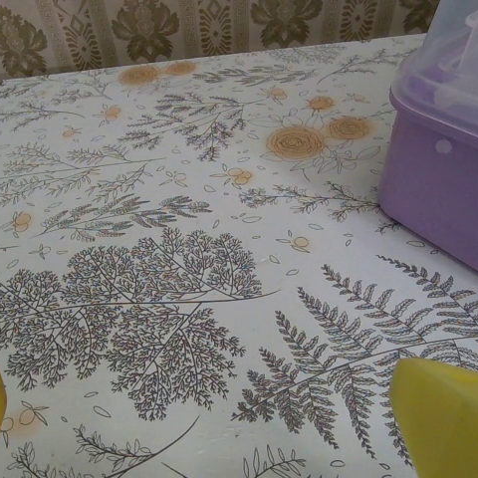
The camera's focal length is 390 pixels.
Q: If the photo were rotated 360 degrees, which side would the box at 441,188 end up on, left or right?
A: Right.
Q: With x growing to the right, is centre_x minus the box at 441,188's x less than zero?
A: Yes.
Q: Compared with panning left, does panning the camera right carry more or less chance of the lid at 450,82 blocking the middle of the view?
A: More.
